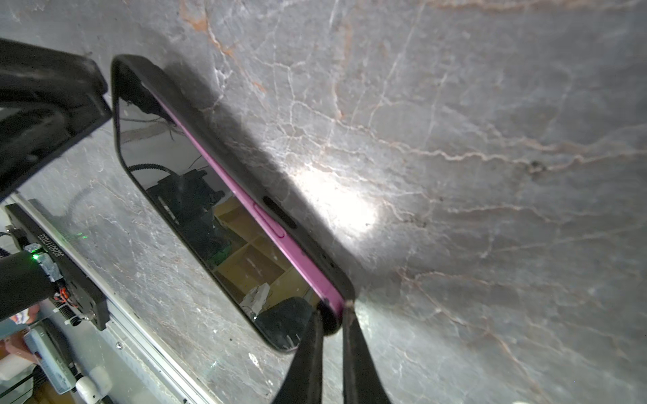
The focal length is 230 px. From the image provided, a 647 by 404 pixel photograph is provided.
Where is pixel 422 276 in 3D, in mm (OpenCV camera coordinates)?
(34, 29, 87)

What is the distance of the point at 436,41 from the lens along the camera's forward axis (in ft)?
0.205

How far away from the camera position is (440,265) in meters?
0.082

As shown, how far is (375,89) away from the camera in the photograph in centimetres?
7.3

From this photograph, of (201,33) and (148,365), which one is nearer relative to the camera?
(201,33)

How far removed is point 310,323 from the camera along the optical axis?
82 millimetres

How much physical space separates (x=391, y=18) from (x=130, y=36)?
0.427 ft

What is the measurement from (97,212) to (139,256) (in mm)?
58

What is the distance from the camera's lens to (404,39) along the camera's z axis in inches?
2.57

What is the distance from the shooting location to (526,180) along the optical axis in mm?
64

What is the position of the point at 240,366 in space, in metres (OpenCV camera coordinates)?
(-0.072, 0.128, 0.180)

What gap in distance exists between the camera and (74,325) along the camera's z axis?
0.354 meters

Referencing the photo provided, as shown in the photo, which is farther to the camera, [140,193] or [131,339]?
[131,339]

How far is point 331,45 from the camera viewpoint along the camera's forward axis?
0.074 meters

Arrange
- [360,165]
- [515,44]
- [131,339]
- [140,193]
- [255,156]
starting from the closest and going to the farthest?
[515,44]
[360,165]
[255,156]
[140,193]
[131,339]

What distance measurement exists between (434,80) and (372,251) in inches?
2.37

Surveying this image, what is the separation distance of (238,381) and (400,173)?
0.216 meters

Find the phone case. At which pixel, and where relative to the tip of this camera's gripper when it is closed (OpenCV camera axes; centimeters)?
(221, 146), offset (-5.0, -7.1, 1.0)
